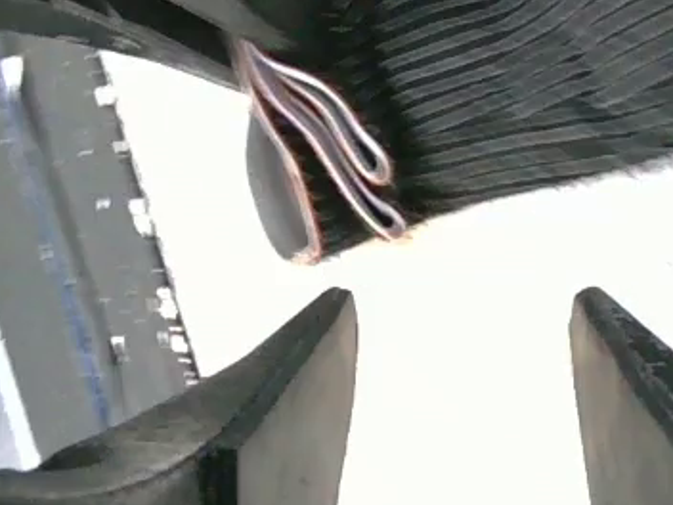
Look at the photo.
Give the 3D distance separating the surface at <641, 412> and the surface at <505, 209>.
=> 15.1 cm
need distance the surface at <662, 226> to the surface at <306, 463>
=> 13.4 cm
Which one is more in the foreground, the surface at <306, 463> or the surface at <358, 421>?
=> The surface at <306, 463>
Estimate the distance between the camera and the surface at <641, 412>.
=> 8.6 cm
